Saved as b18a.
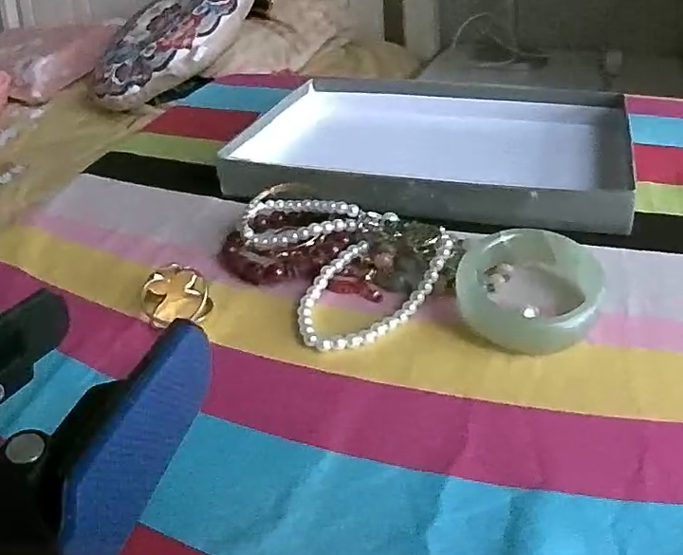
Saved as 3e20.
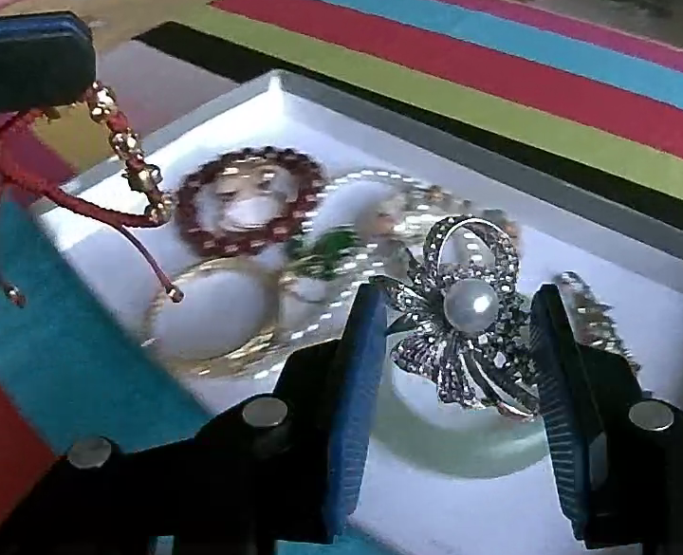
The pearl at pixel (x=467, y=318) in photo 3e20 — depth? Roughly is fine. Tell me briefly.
Estimated at 117mm.
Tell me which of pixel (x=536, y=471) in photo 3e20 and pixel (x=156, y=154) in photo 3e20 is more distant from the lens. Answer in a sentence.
The farther one is pixel (x=156, y=154) in photo 3e20.
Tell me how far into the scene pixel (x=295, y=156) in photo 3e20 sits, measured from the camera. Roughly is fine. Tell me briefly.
Roughly 296mm.
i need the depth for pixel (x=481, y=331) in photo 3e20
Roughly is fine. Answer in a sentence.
Its depth is about 118mm.
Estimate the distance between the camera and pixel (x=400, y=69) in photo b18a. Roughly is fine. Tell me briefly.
Close to 1090mm.
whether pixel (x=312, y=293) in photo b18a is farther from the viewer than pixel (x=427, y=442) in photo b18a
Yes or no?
yes
